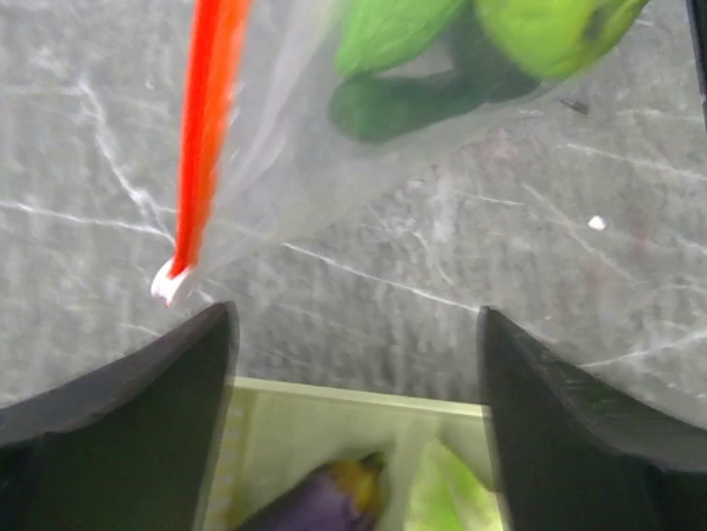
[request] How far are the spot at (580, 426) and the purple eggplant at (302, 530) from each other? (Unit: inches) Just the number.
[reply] 11.8
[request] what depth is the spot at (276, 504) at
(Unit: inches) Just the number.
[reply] 14.1
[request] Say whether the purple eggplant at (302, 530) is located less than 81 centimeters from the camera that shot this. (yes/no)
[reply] Yes
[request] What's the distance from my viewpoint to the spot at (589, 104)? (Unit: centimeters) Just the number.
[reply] 39.4
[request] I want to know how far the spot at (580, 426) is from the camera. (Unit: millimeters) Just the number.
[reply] 77
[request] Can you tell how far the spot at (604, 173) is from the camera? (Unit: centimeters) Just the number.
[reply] 38.1
